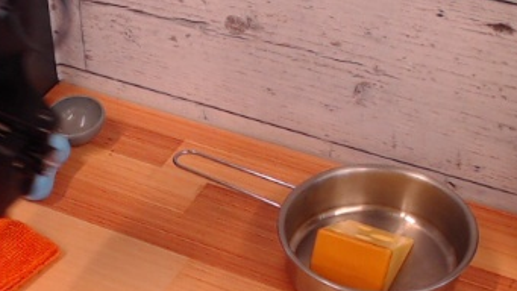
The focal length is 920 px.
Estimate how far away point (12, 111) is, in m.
0.395
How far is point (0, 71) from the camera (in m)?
0.410
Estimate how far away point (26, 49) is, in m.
0.421
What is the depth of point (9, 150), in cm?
40.2
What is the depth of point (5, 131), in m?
0.407
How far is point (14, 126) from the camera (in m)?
0.405
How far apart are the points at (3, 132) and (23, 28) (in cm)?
4.8
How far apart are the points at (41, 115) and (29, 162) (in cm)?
2.6
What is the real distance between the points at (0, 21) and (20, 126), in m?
0.045
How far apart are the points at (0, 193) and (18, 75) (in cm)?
5.4
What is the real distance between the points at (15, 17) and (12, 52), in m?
0.018
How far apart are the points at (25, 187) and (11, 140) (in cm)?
4.8
